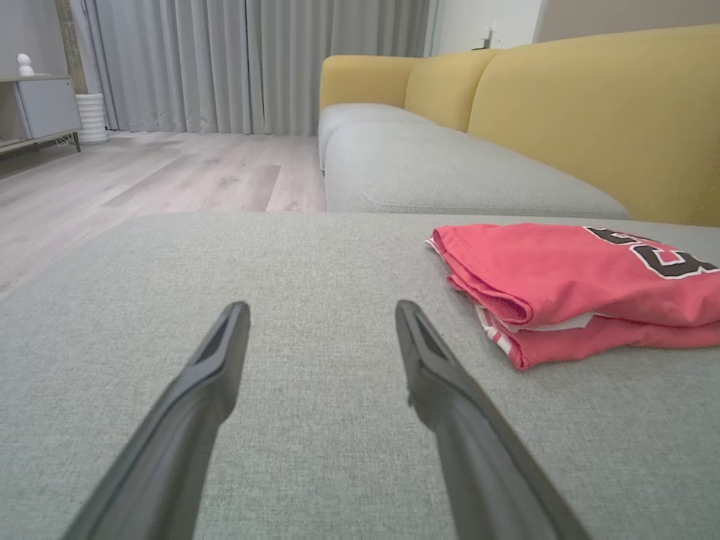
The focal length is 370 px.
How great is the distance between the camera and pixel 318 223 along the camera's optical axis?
0.440 meters

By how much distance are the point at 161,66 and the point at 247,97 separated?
797 mm

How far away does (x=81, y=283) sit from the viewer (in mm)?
294

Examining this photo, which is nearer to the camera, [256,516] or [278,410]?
[256,516]

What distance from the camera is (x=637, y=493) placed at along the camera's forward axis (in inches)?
7.00

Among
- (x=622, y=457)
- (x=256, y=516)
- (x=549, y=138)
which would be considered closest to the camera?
(x=256, y=516)

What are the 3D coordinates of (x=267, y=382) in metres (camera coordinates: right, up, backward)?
(-0.054, -0.066, -0.208)

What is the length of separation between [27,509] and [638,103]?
1085mm

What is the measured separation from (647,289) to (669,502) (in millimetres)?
131

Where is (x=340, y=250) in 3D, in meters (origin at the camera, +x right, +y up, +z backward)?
(-0.020, 0.019, -0.360)

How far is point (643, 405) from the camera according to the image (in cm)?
22.0

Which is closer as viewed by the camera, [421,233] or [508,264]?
[508,264]

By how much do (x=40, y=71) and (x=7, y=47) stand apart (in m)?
0.294

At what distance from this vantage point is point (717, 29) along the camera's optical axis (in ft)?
2.296

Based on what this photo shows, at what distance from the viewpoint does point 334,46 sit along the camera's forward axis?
10.726ft

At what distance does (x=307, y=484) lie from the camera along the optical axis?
16.4cm

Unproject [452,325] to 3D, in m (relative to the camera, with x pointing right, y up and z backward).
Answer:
(0.065, -0.039, -0.266)

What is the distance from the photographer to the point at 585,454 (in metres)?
0.192

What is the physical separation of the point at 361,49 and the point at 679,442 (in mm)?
3733

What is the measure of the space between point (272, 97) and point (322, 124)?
146.7 centimetres

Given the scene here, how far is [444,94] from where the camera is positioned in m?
1.897

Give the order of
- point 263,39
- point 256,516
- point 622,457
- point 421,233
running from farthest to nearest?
point 263,39
point 421,233
point 622,457
point 256,516
